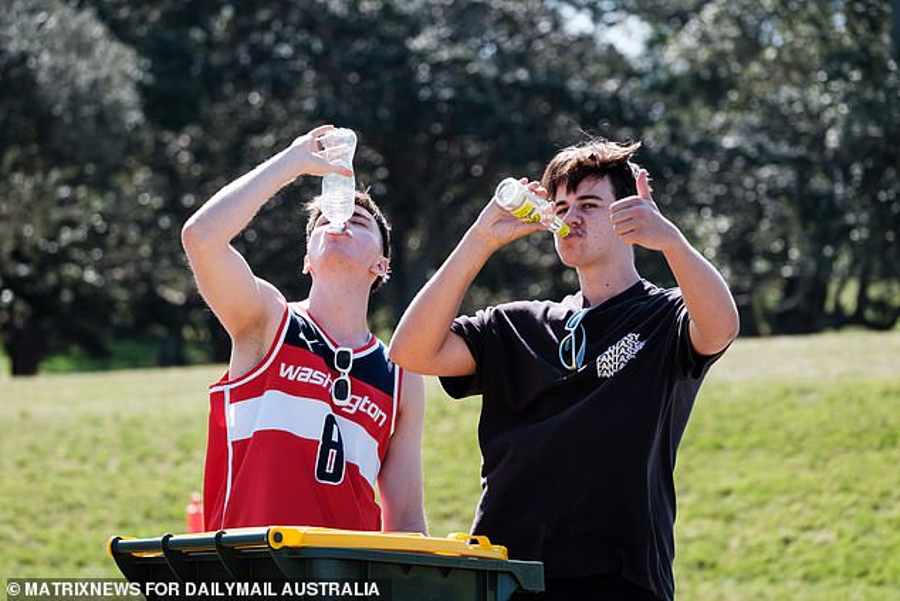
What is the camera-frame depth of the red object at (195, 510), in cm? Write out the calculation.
Edges: (193, 492), (195, 533)
Real span across the line of sight ≈ 19.3 cm
Span in pixels = √((195 - 193)² + (533 - 492)²) = 41 px
Focal length ≈ 2540 px
Distance from the camera = focal length × real span / span in pixels = 2540 × 19.3 / 41 = 1195.7 cm
